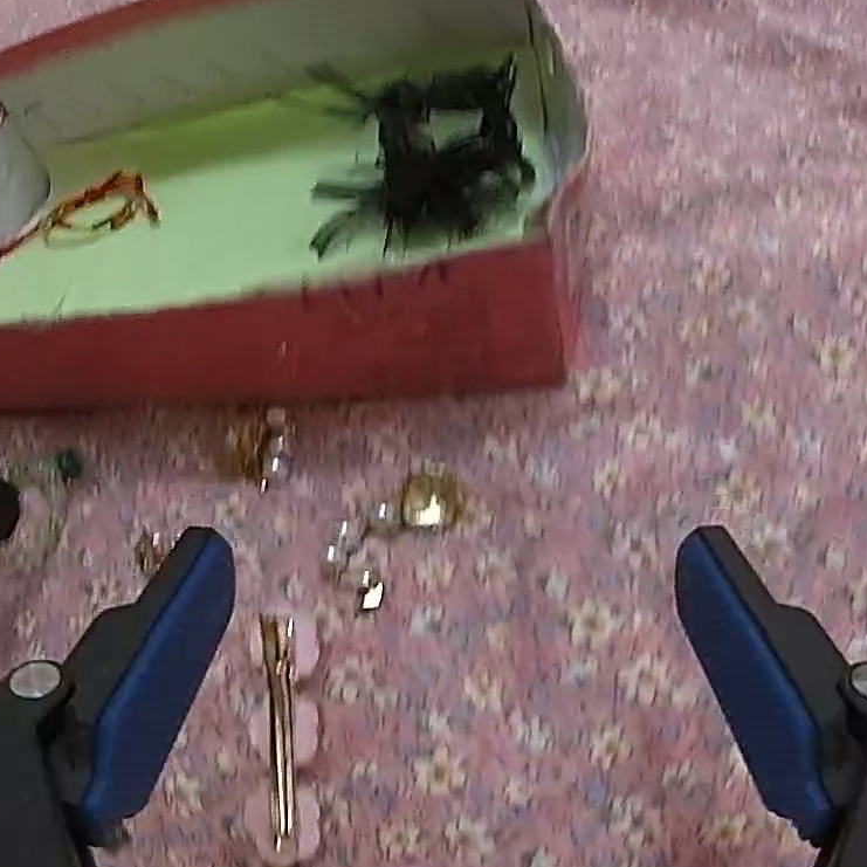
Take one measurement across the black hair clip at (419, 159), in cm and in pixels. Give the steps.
Real span ≈ 5.6 cm
Edges: (415, 81), (424, 236)
Span in pixels = √((424 - 415)² + (236 - 81)²) = 155 px
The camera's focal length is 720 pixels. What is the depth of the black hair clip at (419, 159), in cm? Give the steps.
Depth = focal length · real span / span in pixels = 720 · 5.6 / 155 = 26.0 cm
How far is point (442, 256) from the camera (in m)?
0.165
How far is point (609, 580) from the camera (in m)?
0.161
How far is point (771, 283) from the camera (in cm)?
19.6
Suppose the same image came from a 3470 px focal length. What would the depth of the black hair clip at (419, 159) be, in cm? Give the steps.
Depth = focal length · real span / span in pixels = 3470 · 5.6 / 155 = 125.4 cm
